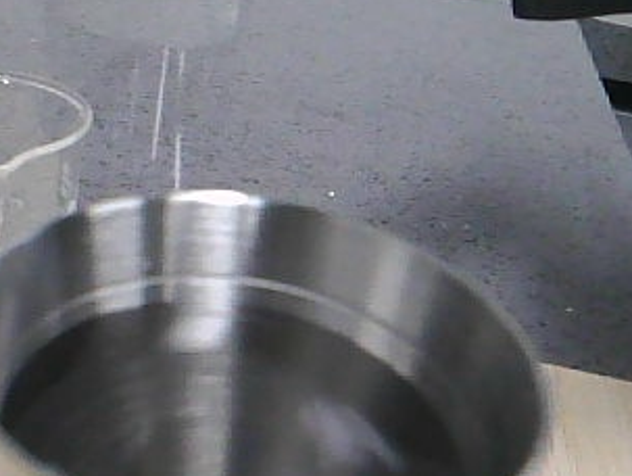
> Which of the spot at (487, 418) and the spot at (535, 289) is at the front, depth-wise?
spot at (487, 418)
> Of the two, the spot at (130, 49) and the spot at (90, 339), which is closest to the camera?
spot at (90, 339)
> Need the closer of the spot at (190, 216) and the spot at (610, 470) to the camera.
spot at (190, 216)
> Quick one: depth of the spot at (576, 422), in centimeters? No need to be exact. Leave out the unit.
30
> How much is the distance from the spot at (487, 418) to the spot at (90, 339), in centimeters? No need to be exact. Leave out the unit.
4
